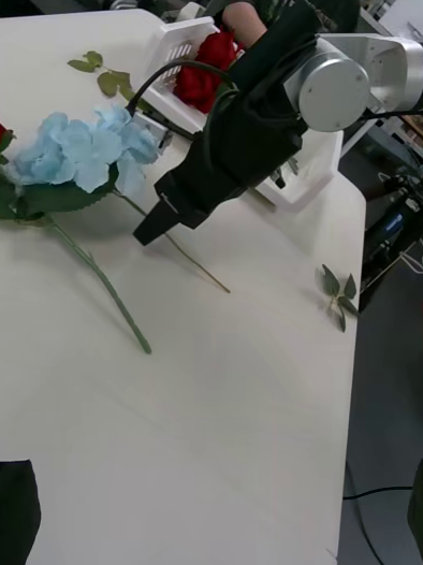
* **which nearer pixel <325, 220> vs pixel <369, 132>:** pixel <325, 220>
* **depth of pixel <98, 440> (mm):** 348
* **3D dist pixel <98, 440> to pixel <89, 537> (mm):** 67
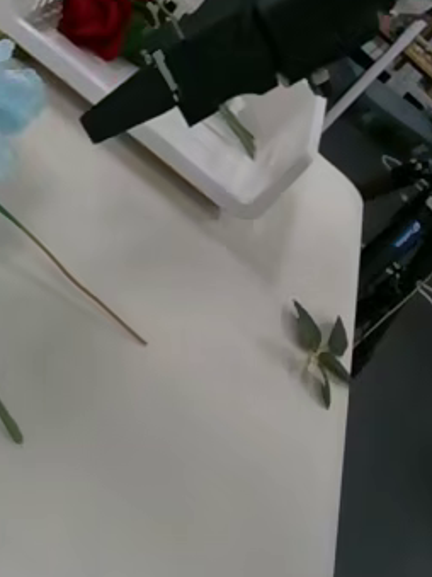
* **which nearer pixel <199, 402> vs pixel <322, 67>:** pixel <322, 67>
* **depth of pixel <162, 193> (mm):** 711
* **3D dist pixel <322, 67> to pixel <162, 193> (mm):** 292
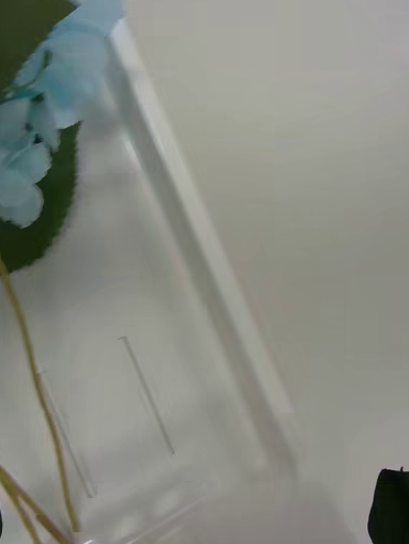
* **which nearer pixel <229, 228> vs pixel <144, 352>:** pixel <144, 352>
* **depth of pixel <134, 62> (mm):** 247
* **3D dist pixel <229, 228> to pixel <123, 150> (mm):** 87
